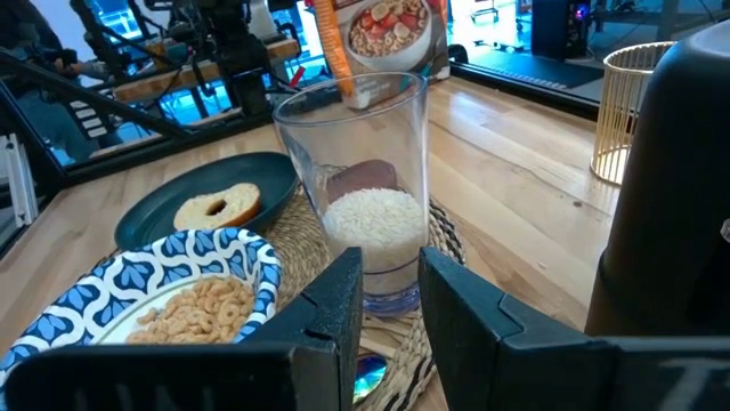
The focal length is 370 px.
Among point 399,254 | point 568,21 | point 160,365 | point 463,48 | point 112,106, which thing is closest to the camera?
point 160,365

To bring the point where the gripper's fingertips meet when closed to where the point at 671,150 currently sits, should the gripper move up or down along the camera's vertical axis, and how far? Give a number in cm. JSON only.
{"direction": "up", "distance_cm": 3.6}

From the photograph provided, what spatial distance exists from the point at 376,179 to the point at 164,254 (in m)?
0.21

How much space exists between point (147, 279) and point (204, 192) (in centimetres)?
16.3

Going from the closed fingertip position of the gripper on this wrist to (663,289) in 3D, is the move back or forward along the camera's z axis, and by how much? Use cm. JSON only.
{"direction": "forward", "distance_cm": 3.0}

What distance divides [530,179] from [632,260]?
22.5cm

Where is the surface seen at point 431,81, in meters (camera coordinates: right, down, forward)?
(0.127, -0.221, 0.669)

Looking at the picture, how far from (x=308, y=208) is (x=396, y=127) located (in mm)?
225

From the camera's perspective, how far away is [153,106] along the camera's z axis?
2.197 feet

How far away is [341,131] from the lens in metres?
0.19

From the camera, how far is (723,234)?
0.11 m

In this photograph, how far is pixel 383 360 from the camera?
22.8cm

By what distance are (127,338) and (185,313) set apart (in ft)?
0.17

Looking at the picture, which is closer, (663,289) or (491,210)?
(663,289)

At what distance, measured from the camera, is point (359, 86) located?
254 millimetres

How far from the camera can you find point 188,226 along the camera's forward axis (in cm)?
37.1

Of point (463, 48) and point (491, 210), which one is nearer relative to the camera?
point (491, 210)

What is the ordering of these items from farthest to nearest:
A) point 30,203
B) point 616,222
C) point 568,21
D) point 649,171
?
point 568,21, point 30,203, point 616,222, point 649,171

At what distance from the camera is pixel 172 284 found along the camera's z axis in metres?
0.31

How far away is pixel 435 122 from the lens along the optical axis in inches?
20.90

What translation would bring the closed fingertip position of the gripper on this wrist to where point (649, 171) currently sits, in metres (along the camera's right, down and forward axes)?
(0.093, -0.030, 0.022)

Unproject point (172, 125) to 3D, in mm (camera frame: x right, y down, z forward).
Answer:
(-334, -139, 651)

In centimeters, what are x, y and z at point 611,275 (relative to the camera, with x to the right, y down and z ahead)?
(11.2, 3.2, 16.4)

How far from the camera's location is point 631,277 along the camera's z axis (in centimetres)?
15.2

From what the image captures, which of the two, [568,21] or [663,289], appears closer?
[663,289]

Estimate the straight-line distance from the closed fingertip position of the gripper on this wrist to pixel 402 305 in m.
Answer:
0.15

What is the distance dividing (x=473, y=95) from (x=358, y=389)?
50.4 centimetres
